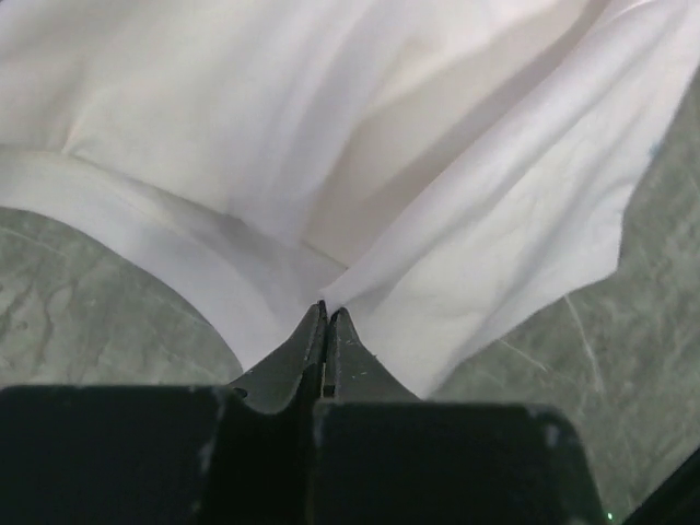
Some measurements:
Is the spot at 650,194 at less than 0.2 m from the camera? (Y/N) N.
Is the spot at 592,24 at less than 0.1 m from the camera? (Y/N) N.
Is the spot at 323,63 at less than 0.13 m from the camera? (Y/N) N.
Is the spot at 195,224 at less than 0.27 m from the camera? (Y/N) Y.
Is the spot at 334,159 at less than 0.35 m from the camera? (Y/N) Y.
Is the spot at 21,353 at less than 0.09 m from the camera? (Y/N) N.
